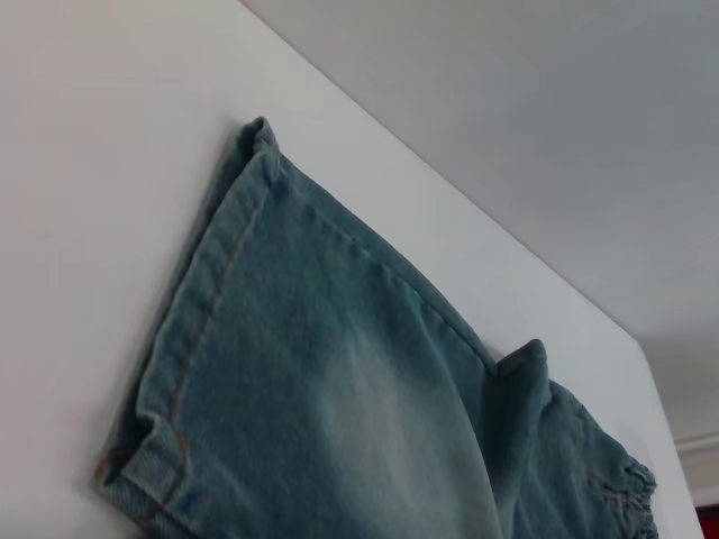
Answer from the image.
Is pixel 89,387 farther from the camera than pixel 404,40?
No.
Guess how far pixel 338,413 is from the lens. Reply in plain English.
From the lens, pixel 338,413 is about 287 mm away.
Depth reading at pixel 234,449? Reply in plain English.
Measured from the camera, pixel 234,449 is 234 mm away.
